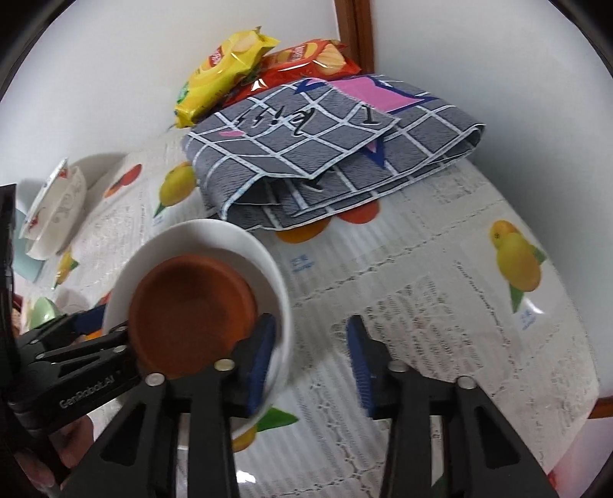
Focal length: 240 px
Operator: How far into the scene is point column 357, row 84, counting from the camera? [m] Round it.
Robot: 0.21
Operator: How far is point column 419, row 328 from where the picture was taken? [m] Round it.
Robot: 0.13
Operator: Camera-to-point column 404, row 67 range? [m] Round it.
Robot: 0.30
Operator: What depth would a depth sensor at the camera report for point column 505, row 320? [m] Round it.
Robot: 0.12
